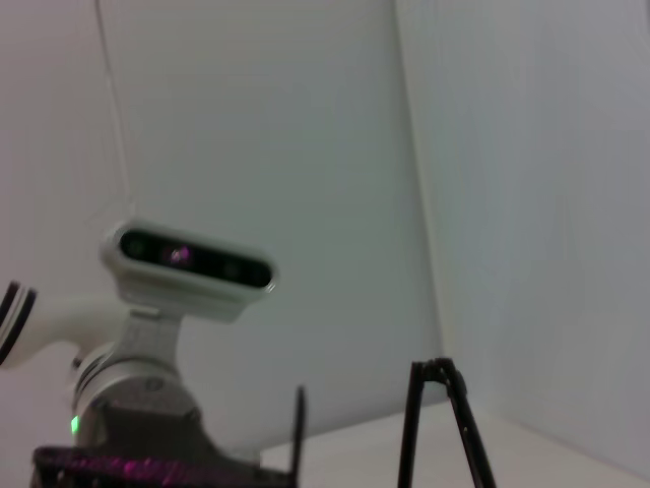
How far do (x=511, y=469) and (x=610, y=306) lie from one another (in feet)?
0.605

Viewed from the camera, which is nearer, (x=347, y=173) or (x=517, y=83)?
(x=517, y=83)

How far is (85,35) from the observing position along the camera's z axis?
654mm

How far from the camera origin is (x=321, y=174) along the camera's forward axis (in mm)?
748

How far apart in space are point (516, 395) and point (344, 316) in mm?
220

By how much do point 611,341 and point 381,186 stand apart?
33.1 centimetres

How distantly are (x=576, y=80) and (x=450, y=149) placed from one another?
0.211 m

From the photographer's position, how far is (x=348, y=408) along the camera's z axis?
30.47 inches

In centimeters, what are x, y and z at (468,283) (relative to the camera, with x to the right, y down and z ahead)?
(16.6, 4.5, 74.7)

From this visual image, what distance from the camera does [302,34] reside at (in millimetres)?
731

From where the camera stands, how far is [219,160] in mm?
708

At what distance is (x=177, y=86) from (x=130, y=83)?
0.049m

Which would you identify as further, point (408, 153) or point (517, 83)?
point (408, 153)

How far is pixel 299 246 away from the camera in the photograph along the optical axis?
2.442 feet

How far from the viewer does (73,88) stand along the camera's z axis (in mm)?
654

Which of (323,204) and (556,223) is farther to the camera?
(323,204)

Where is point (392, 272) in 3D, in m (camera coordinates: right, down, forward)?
(0.078, 0.035, 0.785)

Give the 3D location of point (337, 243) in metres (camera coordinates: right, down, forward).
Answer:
(0.007, -0.003, 0.760)

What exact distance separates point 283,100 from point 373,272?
239 mm

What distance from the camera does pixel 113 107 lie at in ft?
2.190

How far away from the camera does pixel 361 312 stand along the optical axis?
774 mm
